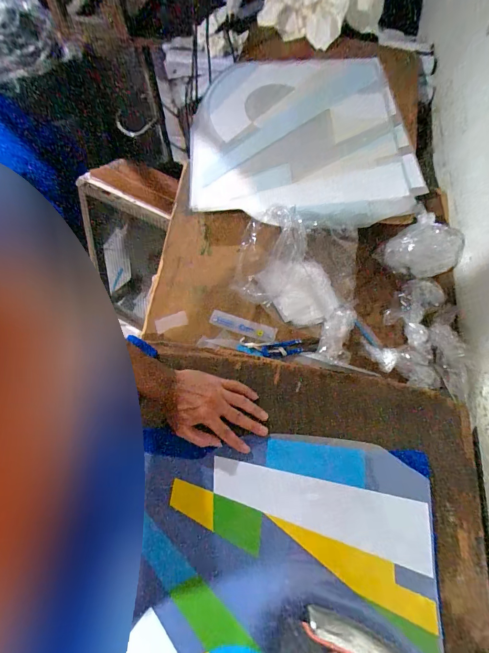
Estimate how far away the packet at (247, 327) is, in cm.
65.1
